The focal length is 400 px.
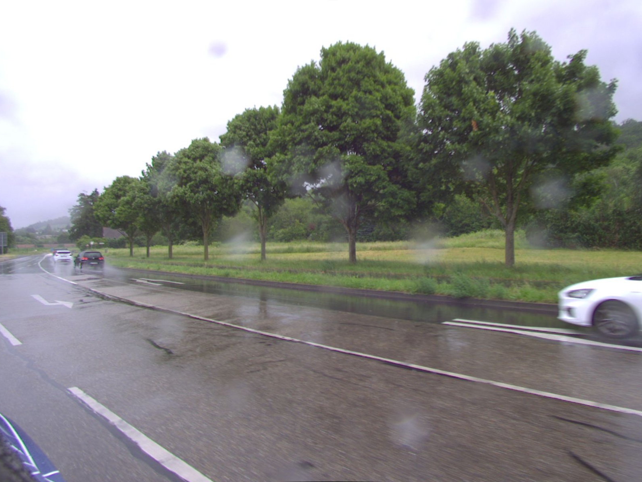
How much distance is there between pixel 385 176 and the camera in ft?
66.9

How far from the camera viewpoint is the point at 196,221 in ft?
143

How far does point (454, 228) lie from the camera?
74.0 meters

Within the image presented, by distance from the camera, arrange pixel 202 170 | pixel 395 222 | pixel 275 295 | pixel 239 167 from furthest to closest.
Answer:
pixel 202 170, pixel 239 167, pixel 395 222, pixel 275 295

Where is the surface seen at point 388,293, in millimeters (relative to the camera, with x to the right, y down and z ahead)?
(2232, 1697, 13171)

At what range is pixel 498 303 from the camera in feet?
35.0

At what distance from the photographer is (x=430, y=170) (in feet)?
58.0

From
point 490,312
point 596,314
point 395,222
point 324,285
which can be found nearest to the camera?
point 596,314

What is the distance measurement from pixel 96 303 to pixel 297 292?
24.2 feet

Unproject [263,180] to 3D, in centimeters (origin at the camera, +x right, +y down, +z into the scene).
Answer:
(-402, -412, 2826)

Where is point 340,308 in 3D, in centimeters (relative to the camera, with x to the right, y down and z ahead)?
(72, 241, 1464)

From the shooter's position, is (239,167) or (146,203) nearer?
(239,167)

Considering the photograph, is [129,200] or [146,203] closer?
[146,203]

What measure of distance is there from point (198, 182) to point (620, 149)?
29.7 metres

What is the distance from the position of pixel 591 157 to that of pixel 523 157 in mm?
2565

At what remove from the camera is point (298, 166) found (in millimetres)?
21586

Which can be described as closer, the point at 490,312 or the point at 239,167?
the point at 490,312

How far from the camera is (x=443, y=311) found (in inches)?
476

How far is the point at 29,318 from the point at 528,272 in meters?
16.6

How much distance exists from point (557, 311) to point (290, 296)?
1046 centimetres

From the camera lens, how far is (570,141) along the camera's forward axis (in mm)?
15225

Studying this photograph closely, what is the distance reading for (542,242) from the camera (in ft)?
134

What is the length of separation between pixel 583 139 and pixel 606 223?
1187 inches
